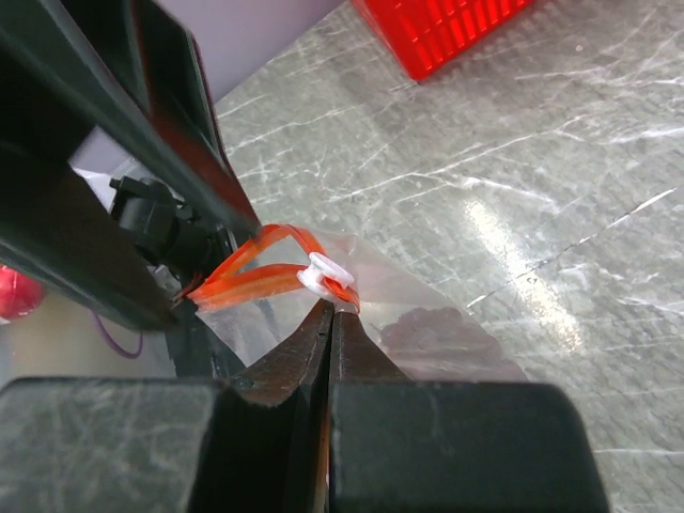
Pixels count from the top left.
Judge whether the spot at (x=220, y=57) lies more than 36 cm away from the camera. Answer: Yes
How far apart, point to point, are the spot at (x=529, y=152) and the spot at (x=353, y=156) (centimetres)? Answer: 20.1 cm
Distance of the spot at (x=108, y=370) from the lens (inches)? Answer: 22.5 in
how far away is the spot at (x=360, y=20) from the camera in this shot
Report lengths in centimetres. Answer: 59.8 cm
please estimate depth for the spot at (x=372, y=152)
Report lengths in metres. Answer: 0.503 m
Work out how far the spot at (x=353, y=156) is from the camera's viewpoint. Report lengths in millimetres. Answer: 514 mm
